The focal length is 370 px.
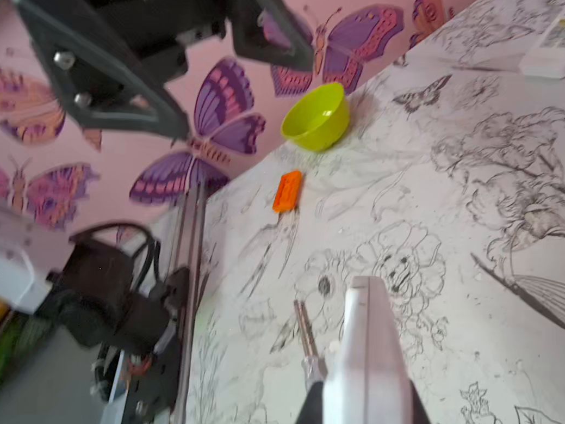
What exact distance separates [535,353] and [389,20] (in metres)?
0.567

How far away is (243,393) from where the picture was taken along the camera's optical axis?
38.5 centimetres

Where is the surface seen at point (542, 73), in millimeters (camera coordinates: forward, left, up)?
(348, -284, 142)

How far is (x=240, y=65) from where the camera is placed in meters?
0.645

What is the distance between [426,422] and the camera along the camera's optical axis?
0.068 meters

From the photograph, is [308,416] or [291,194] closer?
[308,416]

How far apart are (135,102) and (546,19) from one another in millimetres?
495

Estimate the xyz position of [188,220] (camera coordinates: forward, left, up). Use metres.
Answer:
(0.699, 0.156, -0.012)

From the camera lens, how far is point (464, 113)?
1.336 ft

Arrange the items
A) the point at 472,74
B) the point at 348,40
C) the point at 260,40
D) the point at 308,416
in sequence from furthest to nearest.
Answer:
1. the point at 348,40
2. the point at 472,74
3. the point at 260,40
4. the point at 308,416

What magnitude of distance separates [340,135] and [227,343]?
29.5cm

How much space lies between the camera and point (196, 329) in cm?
49.8

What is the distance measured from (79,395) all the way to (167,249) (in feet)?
0.713

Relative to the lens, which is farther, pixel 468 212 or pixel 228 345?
pixel 228 345

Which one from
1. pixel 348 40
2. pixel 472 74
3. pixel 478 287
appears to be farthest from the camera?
pixel 348 40

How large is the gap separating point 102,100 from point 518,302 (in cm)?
29.6

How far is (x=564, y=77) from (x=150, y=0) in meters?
0.391

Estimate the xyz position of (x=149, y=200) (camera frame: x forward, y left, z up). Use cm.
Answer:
(78.3, 24.6, 2.4)

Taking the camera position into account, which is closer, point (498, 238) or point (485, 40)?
point (498, 238)

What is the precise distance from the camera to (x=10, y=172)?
727 mm

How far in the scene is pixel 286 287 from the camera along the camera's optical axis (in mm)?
435

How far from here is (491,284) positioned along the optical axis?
27.5cm

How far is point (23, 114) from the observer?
0.671 metres
